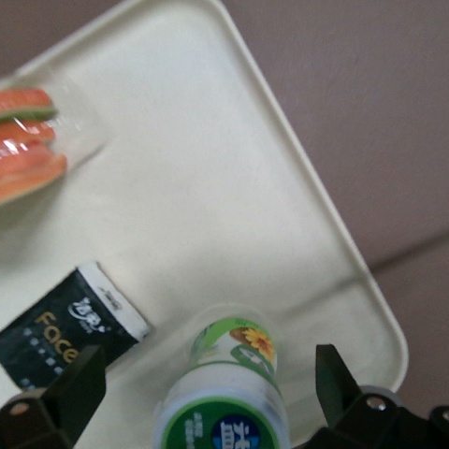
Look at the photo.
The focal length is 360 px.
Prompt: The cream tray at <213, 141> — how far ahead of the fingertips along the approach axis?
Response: 7 cm

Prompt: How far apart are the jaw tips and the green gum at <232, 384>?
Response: 2 cm

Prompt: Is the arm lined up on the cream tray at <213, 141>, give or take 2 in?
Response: Nope

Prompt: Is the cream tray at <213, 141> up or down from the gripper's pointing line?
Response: Up

